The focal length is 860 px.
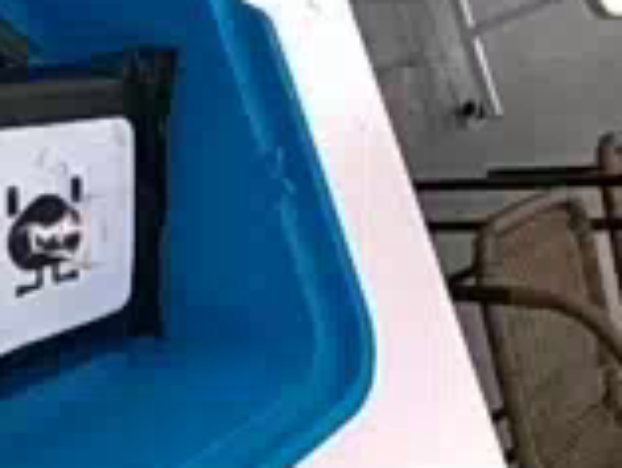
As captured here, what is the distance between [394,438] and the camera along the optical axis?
39.1 centimetres

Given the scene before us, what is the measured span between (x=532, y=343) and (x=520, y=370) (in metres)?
0.124

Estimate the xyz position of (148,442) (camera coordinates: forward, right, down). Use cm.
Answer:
(20.9, -4.1, 5.2)

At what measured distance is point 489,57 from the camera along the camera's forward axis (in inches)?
95.86

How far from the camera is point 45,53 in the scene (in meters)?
0.273

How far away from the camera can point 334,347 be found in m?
0.247

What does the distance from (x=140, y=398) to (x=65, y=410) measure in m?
0.022

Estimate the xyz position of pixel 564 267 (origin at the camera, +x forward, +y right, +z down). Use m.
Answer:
(1.430, 0.399, 0.054)

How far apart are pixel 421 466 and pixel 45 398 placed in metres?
0.215

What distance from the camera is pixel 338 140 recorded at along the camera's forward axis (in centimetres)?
40.6

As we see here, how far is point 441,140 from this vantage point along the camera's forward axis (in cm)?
210.8

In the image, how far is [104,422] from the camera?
0.224 metres

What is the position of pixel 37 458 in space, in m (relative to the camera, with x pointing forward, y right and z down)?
(0.205, -0.067, 0.055)

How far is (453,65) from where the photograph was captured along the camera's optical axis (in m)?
2.253

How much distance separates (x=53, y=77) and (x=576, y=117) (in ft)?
9.134

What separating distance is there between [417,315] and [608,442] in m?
1.059

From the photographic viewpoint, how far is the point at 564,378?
139.5 cm

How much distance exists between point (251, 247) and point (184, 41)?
6.3 centimetres
